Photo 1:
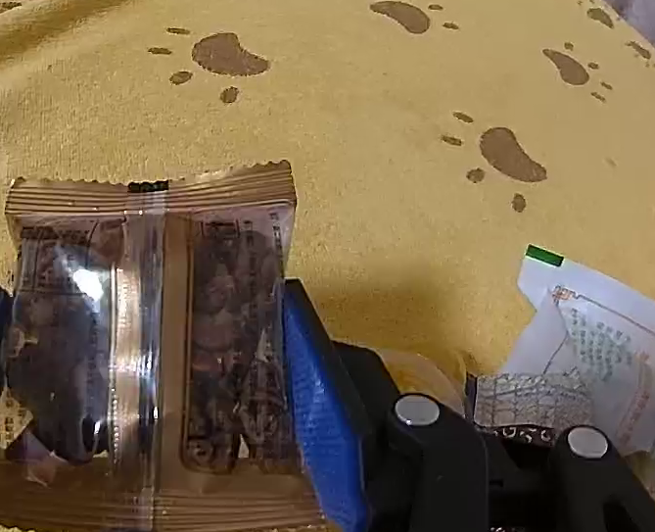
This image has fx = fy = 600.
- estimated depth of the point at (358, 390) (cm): 10
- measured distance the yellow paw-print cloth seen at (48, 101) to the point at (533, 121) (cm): 27
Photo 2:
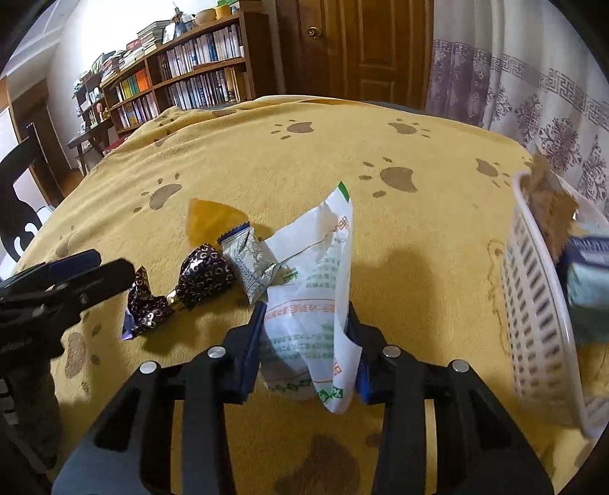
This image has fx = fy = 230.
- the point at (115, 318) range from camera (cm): 13
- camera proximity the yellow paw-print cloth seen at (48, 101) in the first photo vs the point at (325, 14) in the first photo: yellow paw-print cloth seen at (48, 101) in the first photo
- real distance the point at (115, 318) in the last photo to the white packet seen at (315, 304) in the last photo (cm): 16
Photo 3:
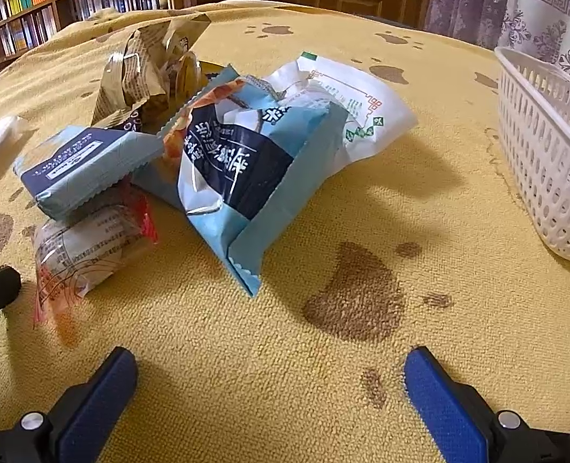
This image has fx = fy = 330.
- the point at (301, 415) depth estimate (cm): 10
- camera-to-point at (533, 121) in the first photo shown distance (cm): 35
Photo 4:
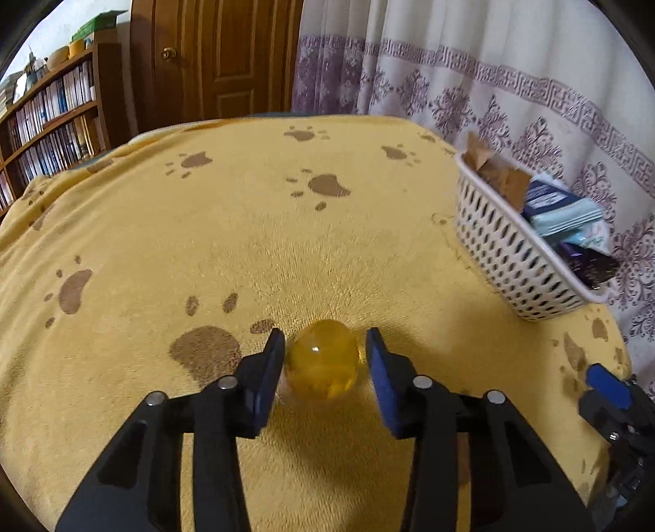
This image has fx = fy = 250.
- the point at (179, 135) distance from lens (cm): 29
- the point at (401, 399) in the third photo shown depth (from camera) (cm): 10
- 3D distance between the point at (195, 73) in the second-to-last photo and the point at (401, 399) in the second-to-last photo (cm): 20
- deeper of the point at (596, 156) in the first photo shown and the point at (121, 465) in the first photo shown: point at (596, 156) in the first photo shown
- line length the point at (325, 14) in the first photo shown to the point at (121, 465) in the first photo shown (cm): 33
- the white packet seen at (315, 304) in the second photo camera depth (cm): 10
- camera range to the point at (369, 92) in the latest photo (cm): 68
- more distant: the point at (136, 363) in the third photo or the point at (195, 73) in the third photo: point at (195, 73) in the third photo
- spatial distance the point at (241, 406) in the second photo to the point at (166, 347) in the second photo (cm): 6
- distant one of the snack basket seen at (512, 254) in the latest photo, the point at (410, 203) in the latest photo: point at (410, 203) in the latest photo
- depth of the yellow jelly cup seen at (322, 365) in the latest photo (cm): 10
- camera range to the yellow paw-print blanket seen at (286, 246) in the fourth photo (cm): 18
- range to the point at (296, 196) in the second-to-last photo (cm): 12
